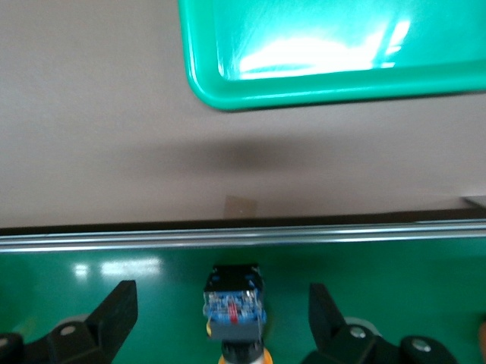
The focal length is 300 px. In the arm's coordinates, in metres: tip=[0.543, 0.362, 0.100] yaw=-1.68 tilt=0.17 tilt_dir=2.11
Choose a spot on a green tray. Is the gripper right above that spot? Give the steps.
Green tray: pixel (257, 53)
Going straight down, the gripper lands at: (236, 258)
Error right in the image ≈ 0.008 m
Error up in the image ≈ 0.143 m
Image right, in the arm's axes = (cos(yaw), sin(yaw)) = (cos(-1.68), sin(-1.68)) = (-0.109, -0.994)
Image up, in the arm's axes = (-sin(yaw), cos(yaw)) = (0.994, -0.109)
Move = error right × image right + error up × image up = 0.008 × (-0.109, -0.994) + 0.143 × (0.994, -0.109) = (0.141, -0.024) m
New position = tip + move = (0.543, 0.362) + (0.141, -0.024) = (0.684, 0.338) m
Length of the move = √(0.141² + (-0.024)²) = 0.143 m
Lined up (within 0.02 m)? 0.143 ≥ 0.02, so no
